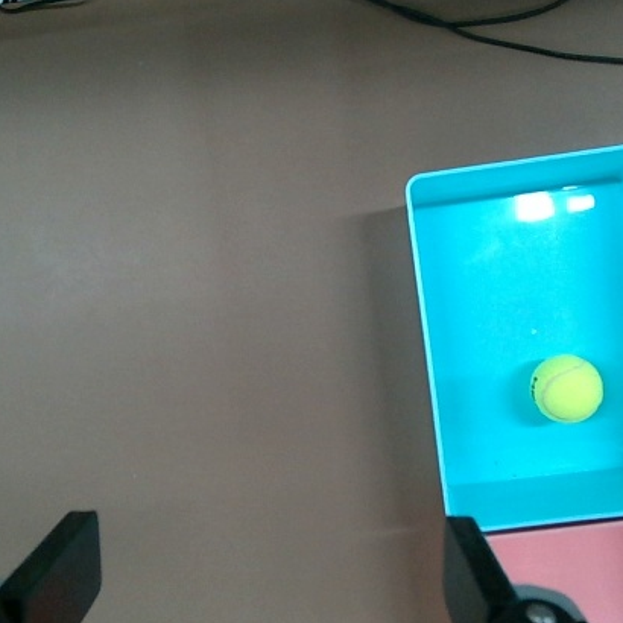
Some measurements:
<question>A vertical line starts at the photo's centre and slides sideways. To reach a side edge without ever crossing the tennis ball, which way should it slide, left or right?</question>
<answer>left</answer>
<question>Would the test x > width / 2 evaluate to true for the tennis ball?</question>
<answer>yes</answer>
<question>If you cut the picture in two and binned the half without the blue bin at pixel (566, 252), which half, right or left, did you bin?</question>
<answer>left</answer>
